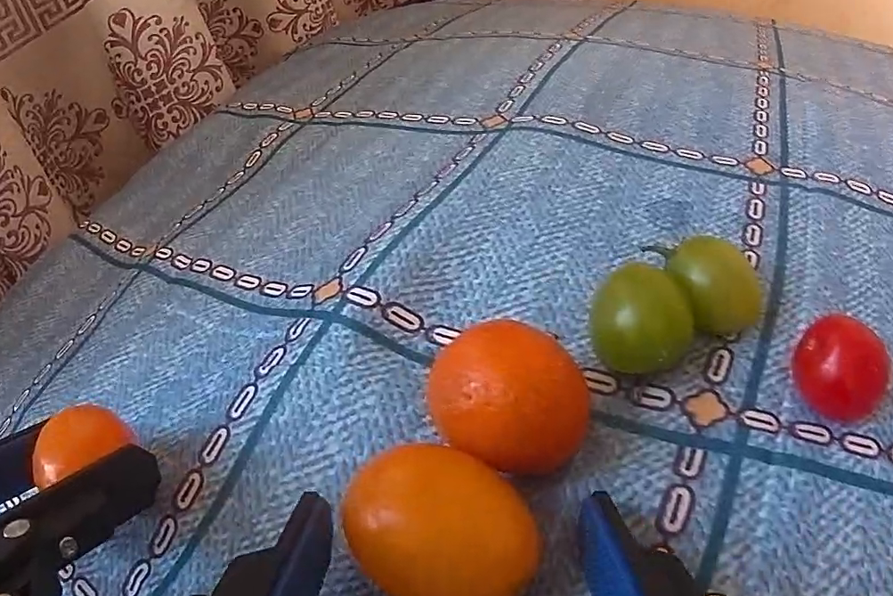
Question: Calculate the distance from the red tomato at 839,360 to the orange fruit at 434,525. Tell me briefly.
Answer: My estimate is 10.7 cm.

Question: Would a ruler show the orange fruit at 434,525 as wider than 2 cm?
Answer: yep

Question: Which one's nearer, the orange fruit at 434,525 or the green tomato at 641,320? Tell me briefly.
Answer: the orange fruit

